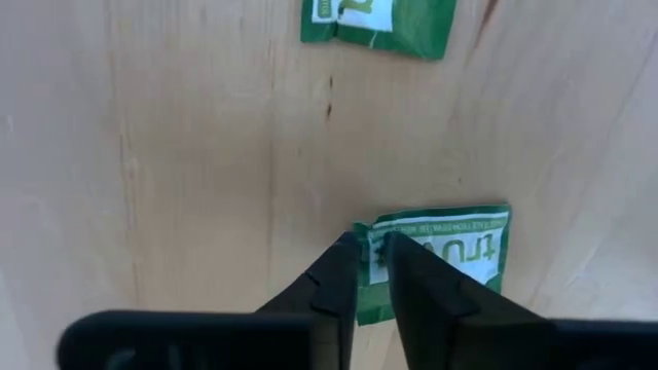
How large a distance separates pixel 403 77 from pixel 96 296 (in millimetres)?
114

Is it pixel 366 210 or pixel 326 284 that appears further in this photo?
pixel 366 210

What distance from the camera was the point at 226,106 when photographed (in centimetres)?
8.2

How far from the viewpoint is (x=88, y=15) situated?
0.074m

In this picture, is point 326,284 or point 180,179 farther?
point 180,179

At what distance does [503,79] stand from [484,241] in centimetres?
4.3

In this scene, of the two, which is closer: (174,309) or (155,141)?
(155,141)

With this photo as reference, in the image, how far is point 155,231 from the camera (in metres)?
0.096

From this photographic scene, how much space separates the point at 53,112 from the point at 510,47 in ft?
0.368

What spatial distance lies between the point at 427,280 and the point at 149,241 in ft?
0.257

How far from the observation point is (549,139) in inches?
3.22

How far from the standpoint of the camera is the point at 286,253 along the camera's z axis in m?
0.095

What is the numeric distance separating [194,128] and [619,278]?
0.420 ft

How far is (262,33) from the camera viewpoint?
0.248 feet

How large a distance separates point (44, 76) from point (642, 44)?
141 mm

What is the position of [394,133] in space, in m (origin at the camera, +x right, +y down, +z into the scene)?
(0.015, -0.014, 0.081)

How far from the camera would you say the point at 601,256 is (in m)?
0.095

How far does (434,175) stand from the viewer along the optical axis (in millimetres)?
86

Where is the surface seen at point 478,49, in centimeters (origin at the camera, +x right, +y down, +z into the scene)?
(3.4, -3.2, 7.7)

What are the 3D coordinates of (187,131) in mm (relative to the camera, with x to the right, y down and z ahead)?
(-37, -15, 85)

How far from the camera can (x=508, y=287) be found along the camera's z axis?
10.1 centimetres
